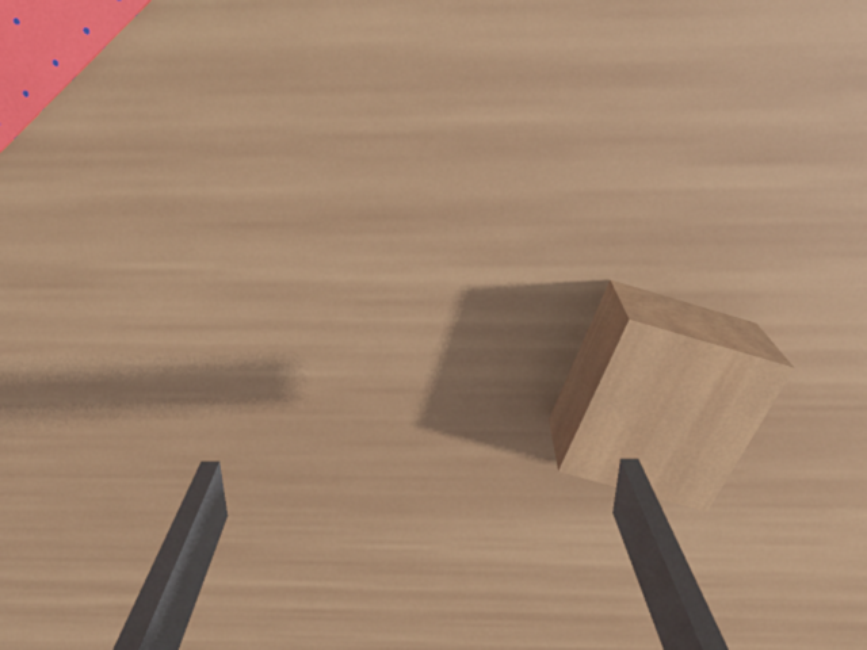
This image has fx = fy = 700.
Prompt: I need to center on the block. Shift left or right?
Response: Right

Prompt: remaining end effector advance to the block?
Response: 0.023 metres

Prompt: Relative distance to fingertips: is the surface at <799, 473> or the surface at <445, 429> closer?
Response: The surface at <445, 429>

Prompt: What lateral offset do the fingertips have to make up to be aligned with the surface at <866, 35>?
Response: 0.087 metres to the right

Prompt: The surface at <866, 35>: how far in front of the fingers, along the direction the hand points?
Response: 0.042 metres

